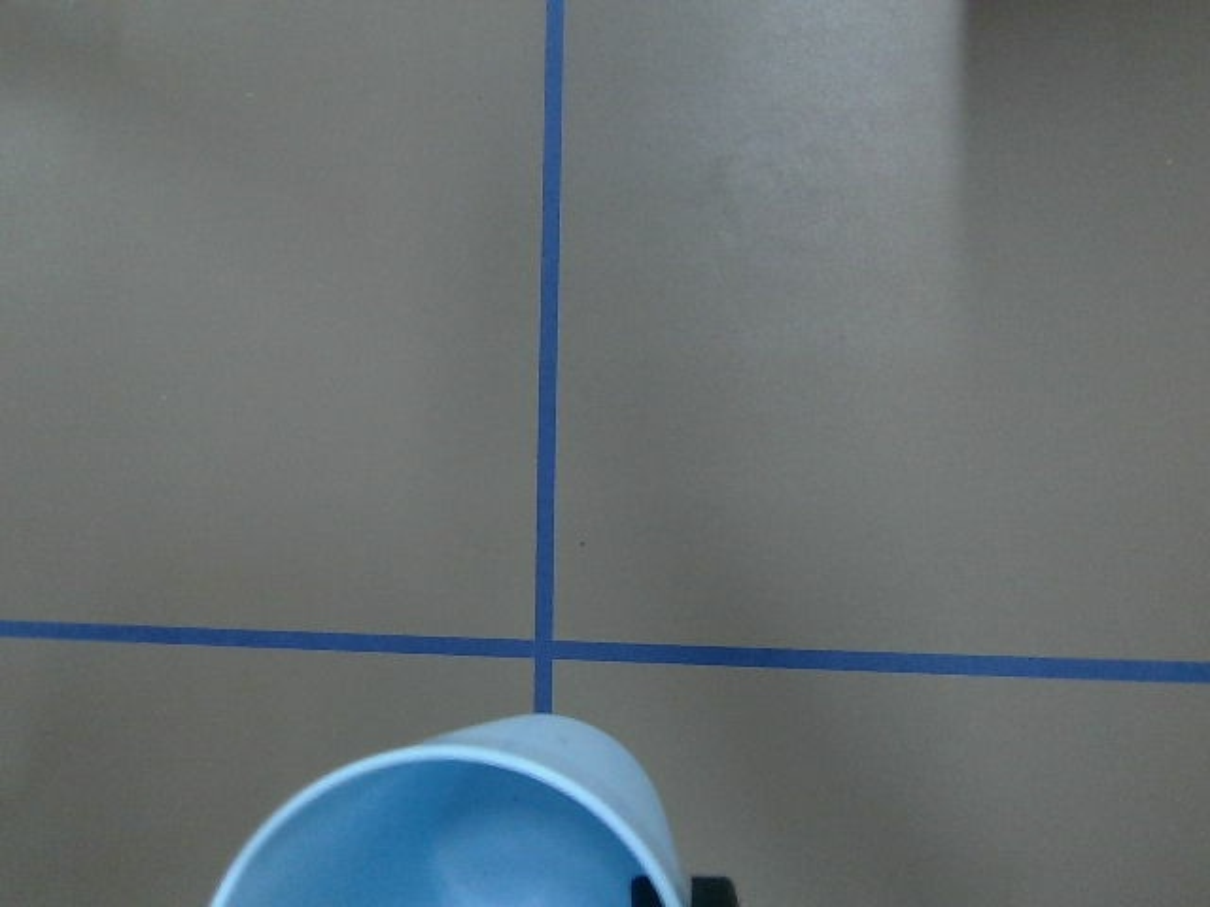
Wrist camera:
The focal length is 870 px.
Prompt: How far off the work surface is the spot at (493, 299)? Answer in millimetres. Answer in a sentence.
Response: It's 0 millimetres up.

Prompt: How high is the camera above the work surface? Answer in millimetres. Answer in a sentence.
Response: The camera is at 461 millimetres.

